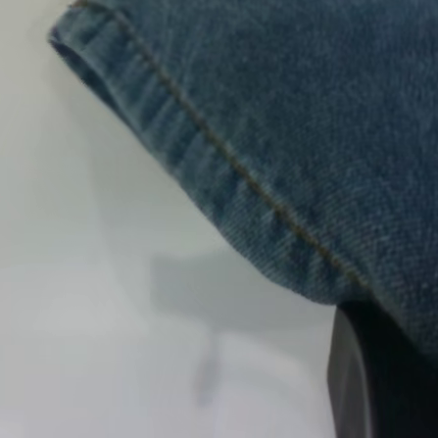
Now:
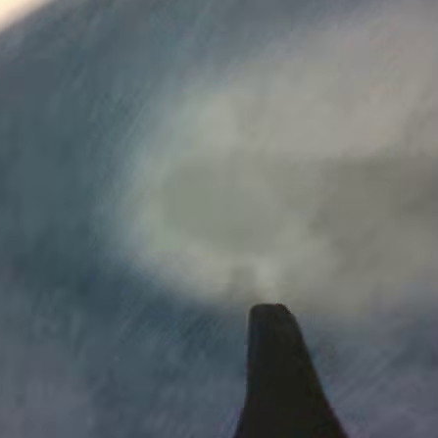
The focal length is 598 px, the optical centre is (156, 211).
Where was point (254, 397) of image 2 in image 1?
on the gripper
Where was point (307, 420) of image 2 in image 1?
on the gripper
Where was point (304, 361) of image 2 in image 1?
on the gripper
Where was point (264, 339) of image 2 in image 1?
on the gripper
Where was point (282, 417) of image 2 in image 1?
on the gripper
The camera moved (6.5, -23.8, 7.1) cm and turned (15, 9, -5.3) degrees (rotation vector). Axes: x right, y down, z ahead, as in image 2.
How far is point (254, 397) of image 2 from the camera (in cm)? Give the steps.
Same point in image 1: it moves with the camera, so can't triangulate
Depth by eye ~ 9.1 cm
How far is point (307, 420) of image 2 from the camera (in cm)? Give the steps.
Same point in image 1: it moves with the camera, so can't triangulate
Depth by eye ~ 8.4 cm
